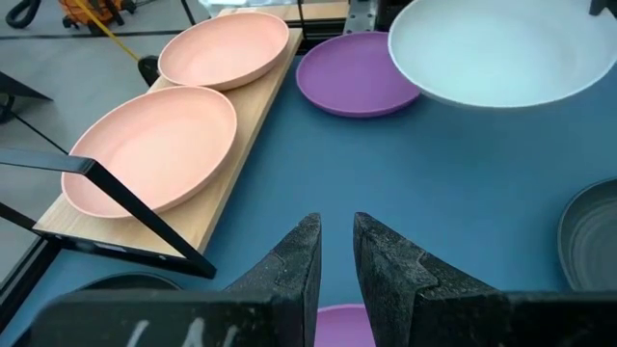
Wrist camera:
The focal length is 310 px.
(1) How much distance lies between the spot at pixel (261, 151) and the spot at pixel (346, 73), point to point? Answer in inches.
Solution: around 7.2 inches
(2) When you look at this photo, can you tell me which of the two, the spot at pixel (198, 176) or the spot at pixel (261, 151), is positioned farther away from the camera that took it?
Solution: the spot at pixel (261, 151)
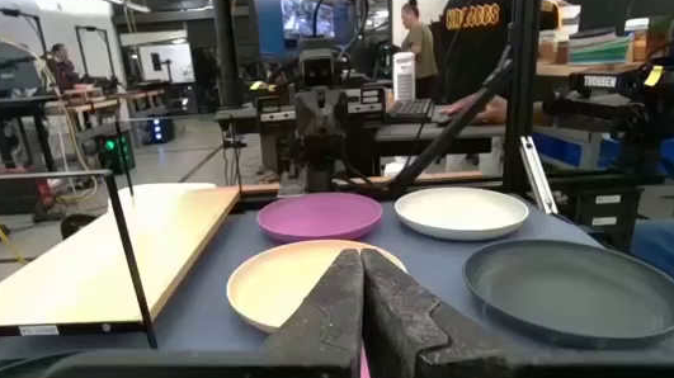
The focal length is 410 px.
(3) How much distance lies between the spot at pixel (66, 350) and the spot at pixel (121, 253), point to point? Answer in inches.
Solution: around 5.7 inches
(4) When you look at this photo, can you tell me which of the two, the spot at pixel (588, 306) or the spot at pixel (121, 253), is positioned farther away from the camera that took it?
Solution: the spot at pixel (121, 253)
